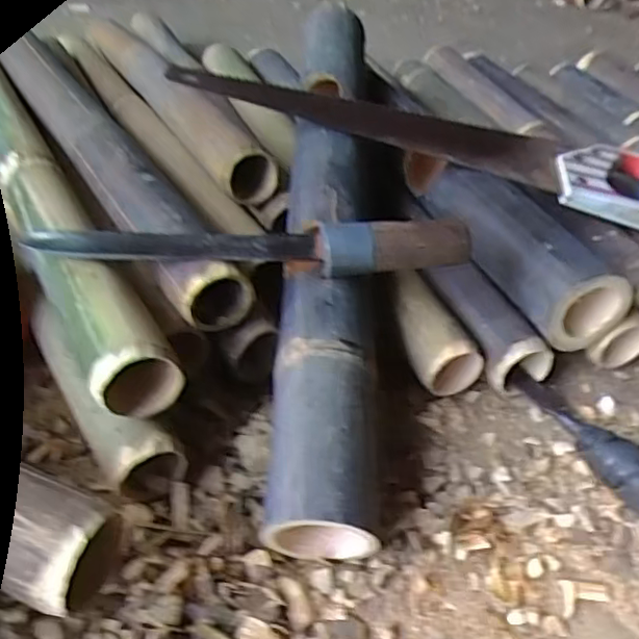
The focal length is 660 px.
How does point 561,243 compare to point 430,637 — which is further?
point 561,243

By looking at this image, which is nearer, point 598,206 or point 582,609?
point 582,609

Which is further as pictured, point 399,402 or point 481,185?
point 481,185

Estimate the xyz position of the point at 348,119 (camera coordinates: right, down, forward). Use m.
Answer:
(0.027, -0.192, 0.631)

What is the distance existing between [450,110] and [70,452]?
2.100 feet

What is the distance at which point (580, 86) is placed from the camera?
3.056ft

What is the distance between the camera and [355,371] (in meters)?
0.455

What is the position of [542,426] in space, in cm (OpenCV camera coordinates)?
(18.0, 8.6, 53.3)

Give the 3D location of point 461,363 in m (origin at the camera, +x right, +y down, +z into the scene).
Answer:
(0.112, 0.035, 0.520)

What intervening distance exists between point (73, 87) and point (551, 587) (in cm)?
66.3

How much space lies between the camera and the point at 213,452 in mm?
491

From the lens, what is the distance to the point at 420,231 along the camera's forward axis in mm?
478

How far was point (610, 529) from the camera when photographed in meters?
0.463

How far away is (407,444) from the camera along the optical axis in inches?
20.16

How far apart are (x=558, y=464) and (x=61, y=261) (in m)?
0.399

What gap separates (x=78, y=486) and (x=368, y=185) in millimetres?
393

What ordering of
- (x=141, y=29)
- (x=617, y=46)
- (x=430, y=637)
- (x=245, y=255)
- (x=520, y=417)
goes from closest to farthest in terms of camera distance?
(x=430, y=637) → (x=245, y=255) → (x=520, y=417) → (x=141, y=29) → (x=617, y=46)

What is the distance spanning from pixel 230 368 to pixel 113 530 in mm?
200

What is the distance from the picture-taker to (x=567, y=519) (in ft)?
1.529

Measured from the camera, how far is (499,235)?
0.560 metres

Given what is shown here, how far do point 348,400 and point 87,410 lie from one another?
0.593 ft

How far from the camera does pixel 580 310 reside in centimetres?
50.8

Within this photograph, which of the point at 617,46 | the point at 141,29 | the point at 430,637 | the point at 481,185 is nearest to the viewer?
the point at 430,637
